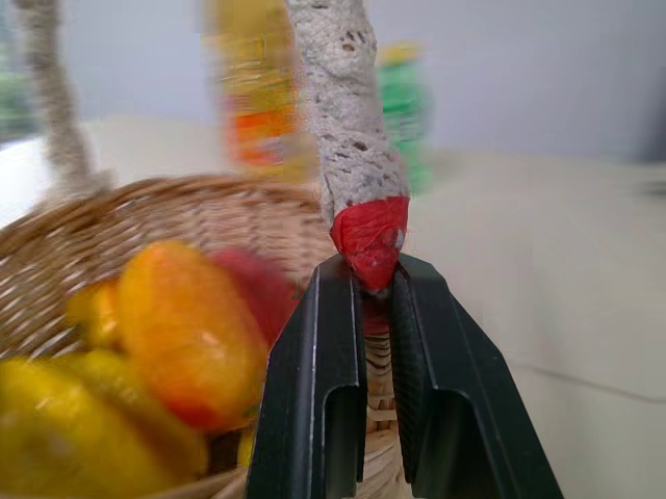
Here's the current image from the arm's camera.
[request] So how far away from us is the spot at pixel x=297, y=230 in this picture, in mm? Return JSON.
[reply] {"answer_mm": 240}
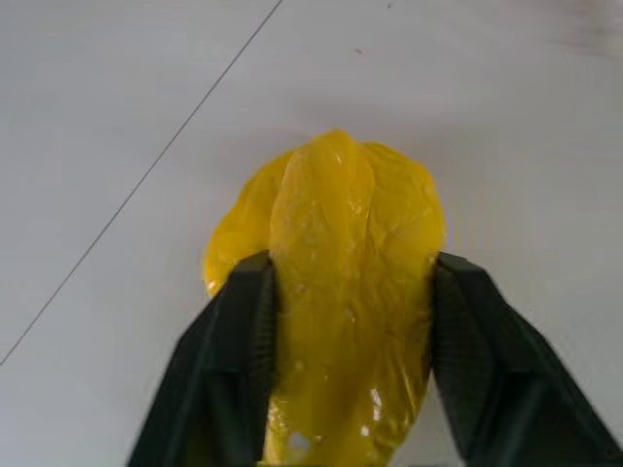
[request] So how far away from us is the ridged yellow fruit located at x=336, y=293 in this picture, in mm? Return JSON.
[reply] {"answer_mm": 77}
